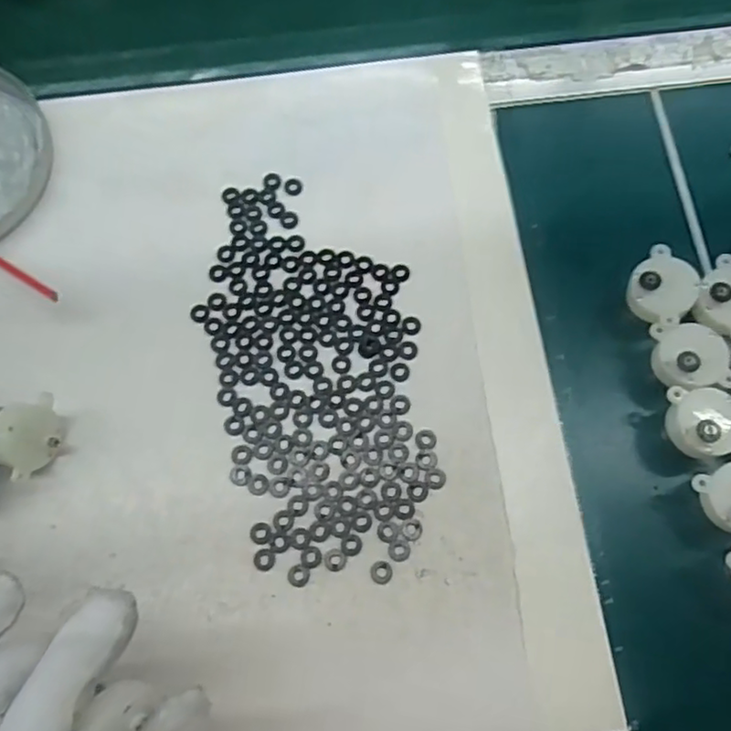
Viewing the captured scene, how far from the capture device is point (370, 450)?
0.312 metres

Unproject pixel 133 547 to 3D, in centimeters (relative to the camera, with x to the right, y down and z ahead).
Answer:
(-11.4, 9.0, 29.9)

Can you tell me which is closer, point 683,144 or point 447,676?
point 447,676

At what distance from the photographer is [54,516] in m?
0.306

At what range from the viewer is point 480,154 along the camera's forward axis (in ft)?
1.209

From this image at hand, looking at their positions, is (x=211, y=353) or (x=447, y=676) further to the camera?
(x=211, y=353)

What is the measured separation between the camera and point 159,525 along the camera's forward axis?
30.2 centimetres

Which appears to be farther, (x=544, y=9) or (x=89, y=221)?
(x=544, y=9)

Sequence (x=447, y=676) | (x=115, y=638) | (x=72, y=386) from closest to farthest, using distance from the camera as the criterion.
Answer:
1. (x=115, y=638)
2. (x=447, y=676)
3. (x=72, y=386)

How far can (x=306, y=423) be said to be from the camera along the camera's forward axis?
0.319 meters

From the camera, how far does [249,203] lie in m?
0.363

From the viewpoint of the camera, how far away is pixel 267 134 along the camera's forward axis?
374 mm

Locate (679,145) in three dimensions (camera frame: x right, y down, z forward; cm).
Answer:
(18.2, -12.6, 36.9)

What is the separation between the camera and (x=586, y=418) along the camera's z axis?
12.53 inches

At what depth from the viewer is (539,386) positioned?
0.323 meters

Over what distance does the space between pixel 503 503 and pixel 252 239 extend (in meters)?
0.198

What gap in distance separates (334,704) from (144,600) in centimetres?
10.2

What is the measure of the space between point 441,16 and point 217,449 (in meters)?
0.874

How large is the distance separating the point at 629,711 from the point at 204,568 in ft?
0.674

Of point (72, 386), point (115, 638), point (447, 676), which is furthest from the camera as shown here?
point (72, 386)

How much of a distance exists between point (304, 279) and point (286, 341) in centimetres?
3.8

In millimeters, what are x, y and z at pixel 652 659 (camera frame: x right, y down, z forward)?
(132, 136, 281)

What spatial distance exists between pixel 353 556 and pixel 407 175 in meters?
0.217
